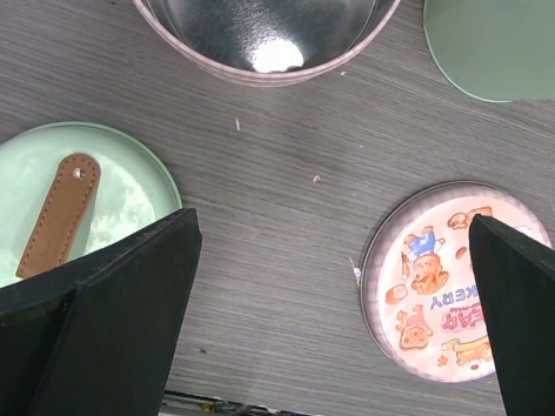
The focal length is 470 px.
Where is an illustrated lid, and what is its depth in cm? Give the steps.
Location: (419, 290)
Endpoints: (406, 367), (486, 186)
Apparent span = √((486 - 406)² + (367 - 186)²) = 198 px
Real span ≈ 12.7 cm
Depth = focal length × real span / apparent span = 470 × 12.7 / 198 = 30.1 cm
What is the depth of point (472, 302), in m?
0.30
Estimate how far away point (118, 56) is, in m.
0.25
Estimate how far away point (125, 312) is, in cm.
9.8
